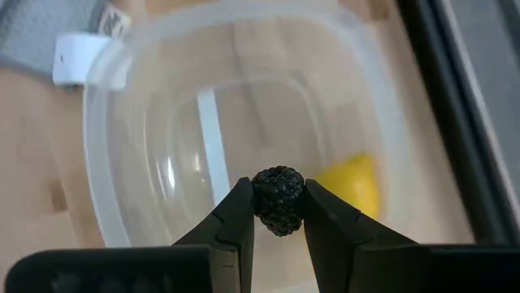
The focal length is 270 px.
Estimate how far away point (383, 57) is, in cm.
19.8
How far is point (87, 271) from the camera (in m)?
0.035
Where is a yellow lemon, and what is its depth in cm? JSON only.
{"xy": [347, 178], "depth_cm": 14.8}
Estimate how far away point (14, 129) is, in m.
0.179
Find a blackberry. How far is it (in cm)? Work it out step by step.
Position in the image: (279, 184)
Edges: (276, 167), (282, 235)
Span in the image = sqrt((282 - 276)^2 + (235 - 167)^2) = 68 px
Actual span: about 2.6 cm
Depth = focal length * actual span / span in the image = 270 * 2.6 / 68 = 10.3 cm
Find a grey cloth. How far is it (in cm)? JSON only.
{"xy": [35, 19], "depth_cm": 17.8}
